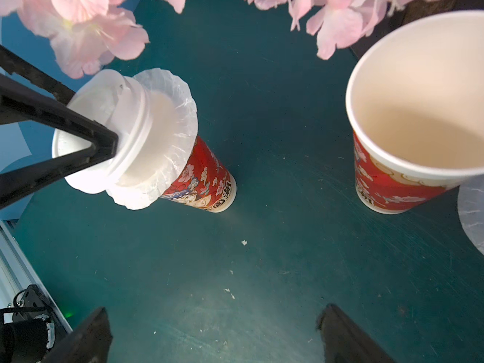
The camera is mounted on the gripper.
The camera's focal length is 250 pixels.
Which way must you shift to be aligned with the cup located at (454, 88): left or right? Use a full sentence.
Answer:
Horizontally, the cup located at (454, 88) is offset from the gripper to the right.
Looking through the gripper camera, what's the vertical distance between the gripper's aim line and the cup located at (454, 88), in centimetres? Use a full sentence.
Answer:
Relative to where the jaws point in the wrist view, the cup located at (454, 88) is 7.3 centimeters up.
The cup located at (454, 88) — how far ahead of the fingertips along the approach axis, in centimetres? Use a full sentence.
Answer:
Looking down the gripper's axis, the fingertips are behind the cup located at (454, 88) by 9.5 centimeters.
